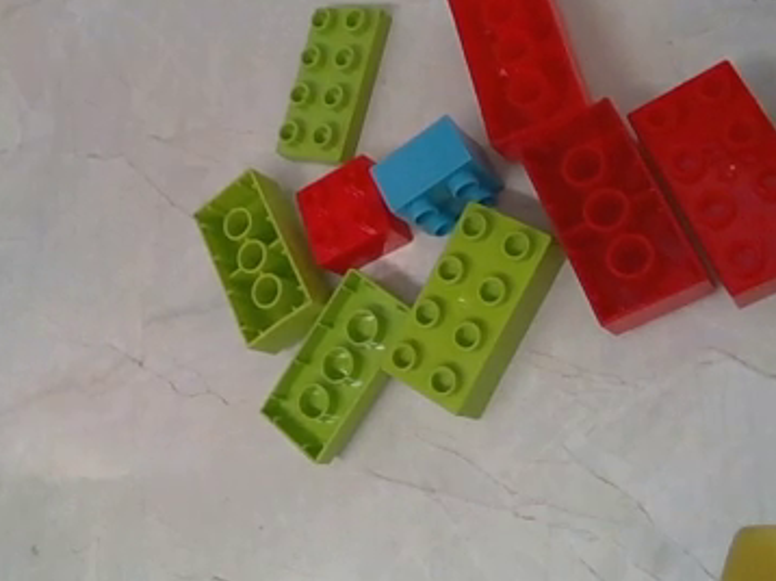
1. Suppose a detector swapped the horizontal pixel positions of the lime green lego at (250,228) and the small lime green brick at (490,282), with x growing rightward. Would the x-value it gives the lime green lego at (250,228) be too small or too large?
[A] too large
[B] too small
A
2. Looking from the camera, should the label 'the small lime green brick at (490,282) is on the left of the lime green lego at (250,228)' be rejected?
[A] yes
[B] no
A
